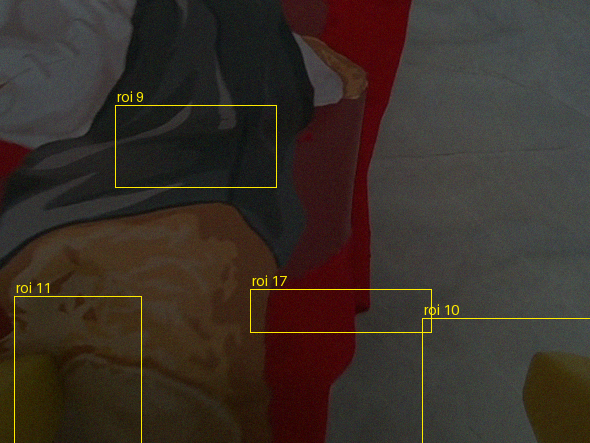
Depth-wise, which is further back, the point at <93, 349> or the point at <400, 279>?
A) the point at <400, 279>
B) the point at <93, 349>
A)
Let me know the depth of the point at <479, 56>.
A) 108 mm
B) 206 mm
B)
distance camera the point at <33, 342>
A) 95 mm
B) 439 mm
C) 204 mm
A)
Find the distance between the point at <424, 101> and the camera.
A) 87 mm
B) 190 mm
B)
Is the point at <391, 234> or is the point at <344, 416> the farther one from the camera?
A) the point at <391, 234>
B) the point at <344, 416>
A)
